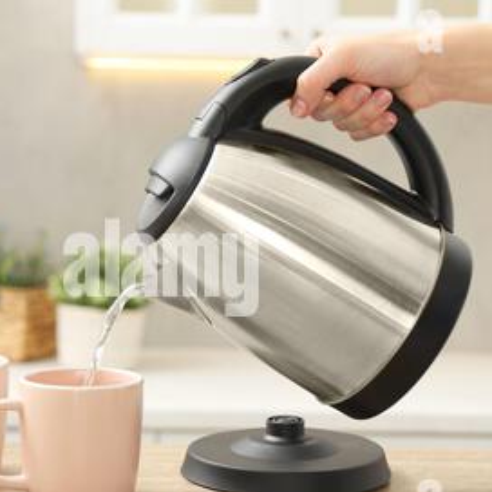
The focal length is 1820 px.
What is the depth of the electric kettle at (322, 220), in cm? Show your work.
Edges: (166, 145), (453, 329)
True span ≈ 24.6 cm
Span in pixels = √((453 - 166)² + (329 - 145)²) = 341 px
Depth = focal length · true span / span in pixels = 1820 · 24.6 / 341 = 131.3 cm
